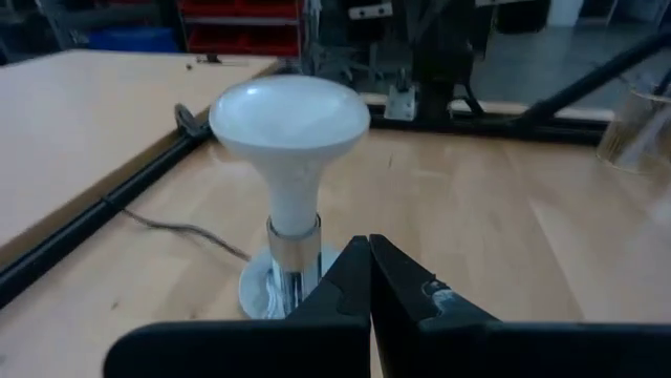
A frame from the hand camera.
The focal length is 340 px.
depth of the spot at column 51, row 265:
31 cm
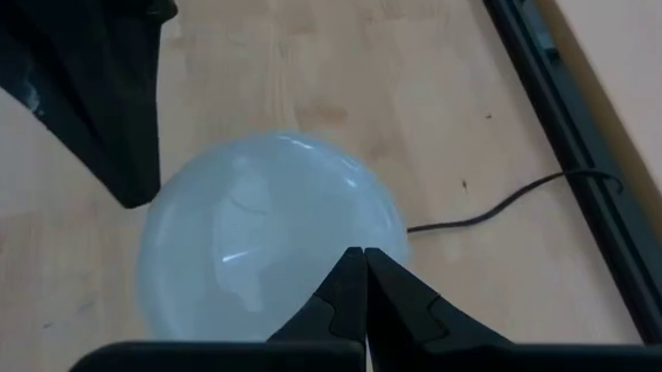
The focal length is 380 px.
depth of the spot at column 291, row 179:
13 cm
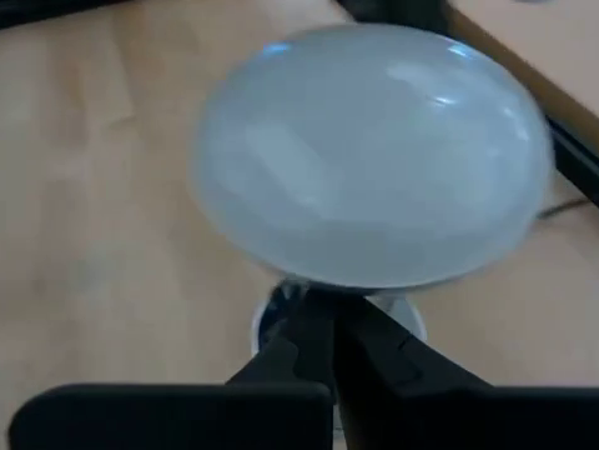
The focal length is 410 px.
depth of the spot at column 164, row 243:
29 cm
